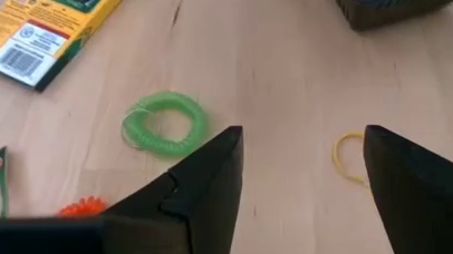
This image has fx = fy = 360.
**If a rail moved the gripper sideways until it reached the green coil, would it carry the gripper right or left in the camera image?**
Left.

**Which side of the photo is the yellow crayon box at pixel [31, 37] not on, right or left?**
Right.

